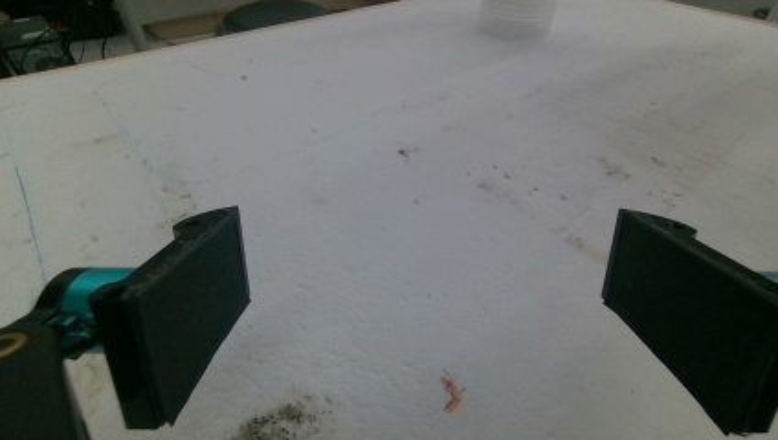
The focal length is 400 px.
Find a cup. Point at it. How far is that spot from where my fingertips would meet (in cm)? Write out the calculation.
Where the fingertips would meet: at (423, 246), depth ≈ 11.4 cm
Cup: at (527, 22), depth ≈ 36.6 cm
Forward = object depth − fingertip depth = 36.6 − 11.4 = 25.2 cm
Right of the fingertips ≈ 11.8 cm
Down from the fingertips ≈ -19.0 cm
Total distance = √(forward² + right² + down²) = √(25.2² + 11.8² + (-19.0)²) = 33.7 cm
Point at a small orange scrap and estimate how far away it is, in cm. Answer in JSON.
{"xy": [446, 380], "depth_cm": 12.9}
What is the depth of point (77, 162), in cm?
21.4
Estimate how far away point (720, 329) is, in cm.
6.8
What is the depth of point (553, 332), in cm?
14.3
